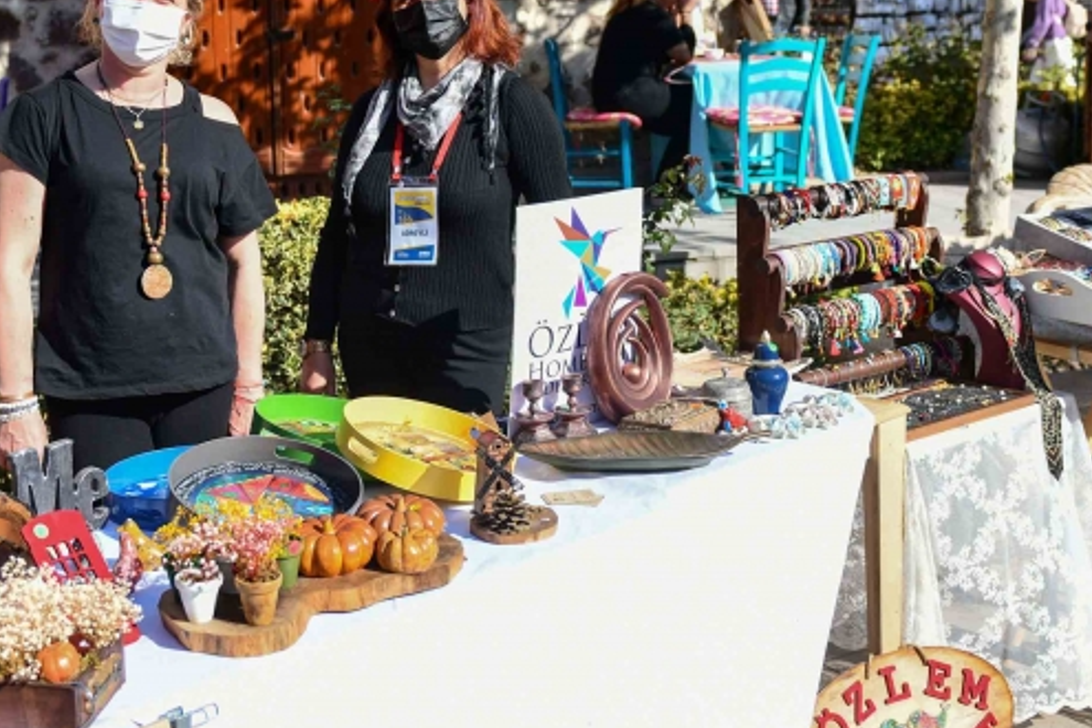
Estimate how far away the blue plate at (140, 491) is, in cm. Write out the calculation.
Edge pixels: (150, 451), (150, 534)
Physical span: about 15.1 cm
Span in the image = 534 - 451 = 83 px
Focal length: about 1740 px
Distance from the camera = focal length * physical span / span in the image = 1740 * 15.1 / 83 = 316.6 cm
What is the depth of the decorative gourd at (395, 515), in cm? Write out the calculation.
Edge pixels: (355, 510), (444, 514)
Physical span: about 15.1 cm
Span in the image = sqrt((444 - 355)^2 + (514 - 510)^2) = 89 px
Distance from the camera = focal length * physical span / span in the image = 1740 * 15.1 / 89 = 295.2 cm
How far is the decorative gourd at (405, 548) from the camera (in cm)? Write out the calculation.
Edge pixels: (375, 549), (439, 549)
Physical span: about 10.6 cm
Span in the image = 439 - 375 = 64 px
Distance from the camera = focal length * physical span / span in the image = 1740 * 10.6 / 64 = 288.2 cm
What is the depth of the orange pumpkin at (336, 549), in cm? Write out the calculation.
Edge pixels: (297, 534), (377, 534)
Physical span: about 12.9 cm
Span in the image = 377 - 297 = 80 px
Distance from the camera = focal length * physical span / span in the image = 1740 * 12.9 / 80 = 280.6 cm
